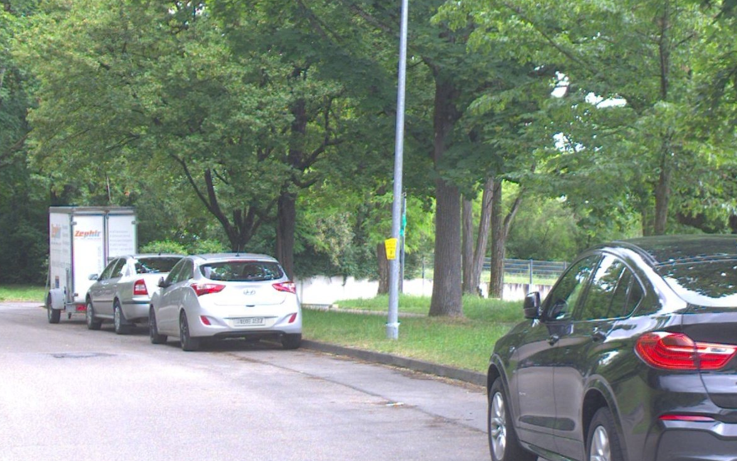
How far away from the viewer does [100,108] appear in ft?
145

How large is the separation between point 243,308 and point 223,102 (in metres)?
11.0

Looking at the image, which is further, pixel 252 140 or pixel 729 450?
pixel 252 140

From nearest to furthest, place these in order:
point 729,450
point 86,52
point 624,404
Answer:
1. point 729,450
2. point 624,404
3. point 86,52

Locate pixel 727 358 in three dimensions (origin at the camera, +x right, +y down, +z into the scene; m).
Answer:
(1.87, 0.66, 11.21)

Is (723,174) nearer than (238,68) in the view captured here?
Yes

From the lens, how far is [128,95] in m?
42.2

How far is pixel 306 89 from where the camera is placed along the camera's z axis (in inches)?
1685

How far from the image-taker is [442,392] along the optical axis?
23.7 metres

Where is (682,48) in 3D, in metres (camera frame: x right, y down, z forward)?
(3.54, -2.05, 24.40)

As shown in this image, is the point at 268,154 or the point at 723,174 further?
the point at 268,154

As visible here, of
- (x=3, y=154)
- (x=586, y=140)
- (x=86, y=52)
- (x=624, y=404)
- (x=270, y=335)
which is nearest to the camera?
(x=624, y=404)

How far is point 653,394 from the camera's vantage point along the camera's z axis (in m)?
11.3

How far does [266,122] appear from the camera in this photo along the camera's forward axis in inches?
1625

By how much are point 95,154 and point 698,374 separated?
1537 inches

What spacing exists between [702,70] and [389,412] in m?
7.08

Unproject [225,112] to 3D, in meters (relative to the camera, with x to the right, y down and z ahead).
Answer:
(-2.79, -2.29, 42.10)

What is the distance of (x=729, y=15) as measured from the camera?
21883mm

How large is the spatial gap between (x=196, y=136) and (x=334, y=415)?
868 inches

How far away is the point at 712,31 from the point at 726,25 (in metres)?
0.38

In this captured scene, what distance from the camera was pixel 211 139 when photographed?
42236mm

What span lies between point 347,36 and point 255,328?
7.83 meters

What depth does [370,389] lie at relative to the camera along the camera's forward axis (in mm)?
24366
